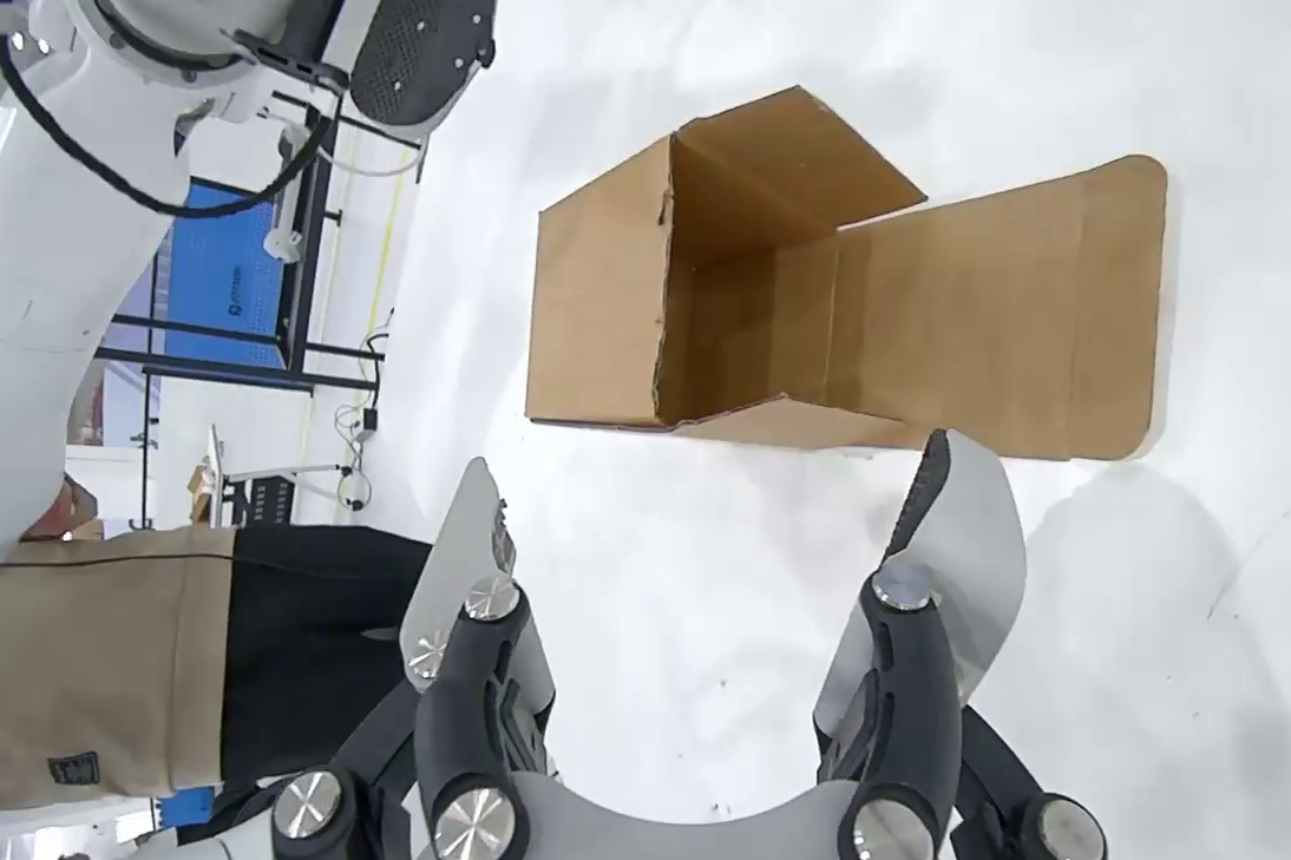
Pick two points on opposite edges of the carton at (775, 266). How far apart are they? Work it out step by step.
Actual size: about 19.3 cm
Opposite edges: (538, 248), (1158, 295)
Size in the image = sqrt((1158 - 538)^2 + (295 - 248)^2) = 622 px
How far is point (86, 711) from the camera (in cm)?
56.1
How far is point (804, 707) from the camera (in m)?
0.211
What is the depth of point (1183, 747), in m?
0.127
